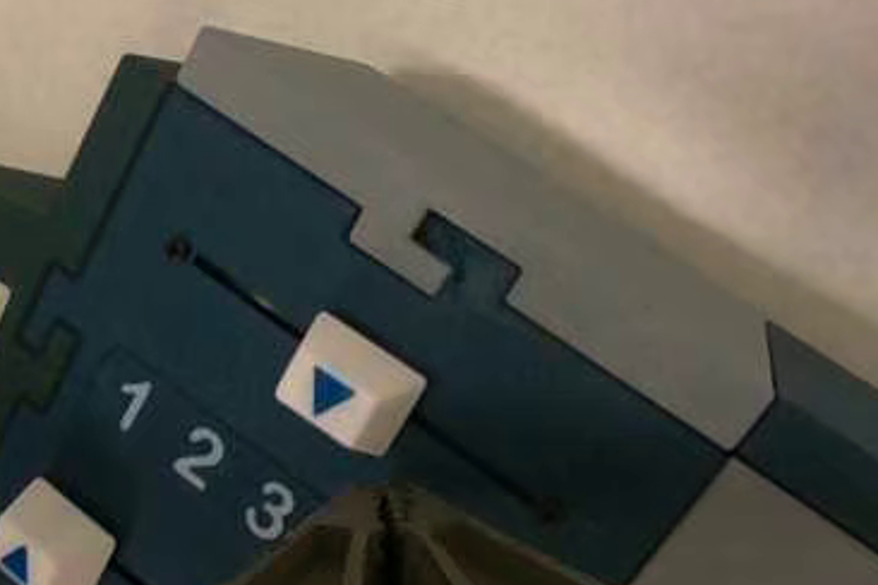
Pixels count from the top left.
Prompt: I'm about to grab the top slider at (x=351, y=382). How wide is it, in mm? Roughly is fine.
Response: 19 mm

Prompt: How far is the top slider at (x=351, y=382) from where the picture was taken, in mm? Roughly is fine.
Response: 141 mm

